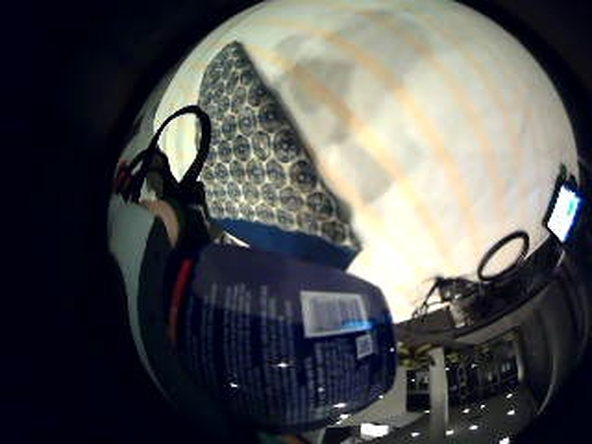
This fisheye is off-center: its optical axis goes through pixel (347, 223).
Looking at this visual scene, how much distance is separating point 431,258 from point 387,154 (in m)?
0.194

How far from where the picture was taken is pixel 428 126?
13.2cm

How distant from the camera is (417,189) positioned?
179 mm

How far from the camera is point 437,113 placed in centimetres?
12.0

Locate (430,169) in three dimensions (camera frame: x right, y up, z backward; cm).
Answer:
(10.2, 6.7, -16.0)

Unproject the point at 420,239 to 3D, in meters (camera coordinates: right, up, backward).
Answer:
(0.117, -0.025, -0.223)

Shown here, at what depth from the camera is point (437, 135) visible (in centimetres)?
13.6

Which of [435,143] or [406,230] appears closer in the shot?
[435,143]

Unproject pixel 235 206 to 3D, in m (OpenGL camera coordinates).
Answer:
(-0.205, 0.032, -0.230)

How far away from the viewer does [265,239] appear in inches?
10.51

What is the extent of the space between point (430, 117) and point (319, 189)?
0.163 metres

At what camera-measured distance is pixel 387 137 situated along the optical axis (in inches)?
5.88

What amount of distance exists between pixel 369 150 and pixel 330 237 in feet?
0.446

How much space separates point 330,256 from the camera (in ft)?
0.866

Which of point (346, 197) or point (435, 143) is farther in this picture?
point (346, 197)

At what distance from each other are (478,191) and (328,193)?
0.214 metres

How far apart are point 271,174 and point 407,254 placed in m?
0.249

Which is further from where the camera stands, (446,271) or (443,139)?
(446,271)

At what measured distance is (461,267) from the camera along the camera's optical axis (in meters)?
0.241

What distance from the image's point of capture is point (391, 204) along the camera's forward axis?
198mm

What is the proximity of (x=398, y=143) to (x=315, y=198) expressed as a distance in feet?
0.415
